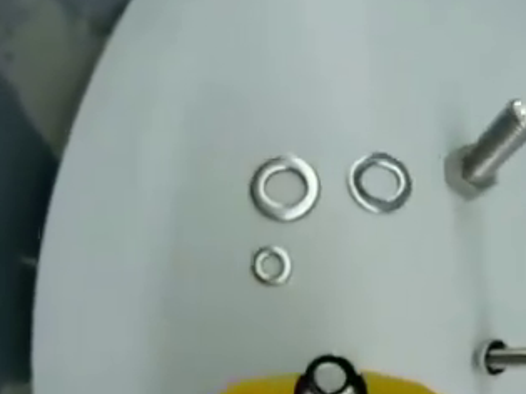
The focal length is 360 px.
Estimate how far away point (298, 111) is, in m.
0.203
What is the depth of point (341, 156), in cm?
19.5
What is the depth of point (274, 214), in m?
0.181
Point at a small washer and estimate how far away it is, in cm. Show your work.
Location: (379, 161)
Endpoints: (366, 156), (393, 211)
Size in pixels = sqrt((393 - 366)^2 + (211 - 156)^2) = 61 px
True size ≈ 3.5 cm
Depth = focal length * true size / size in pixels = 360 * 3.5 / 61 = 20.7 cm
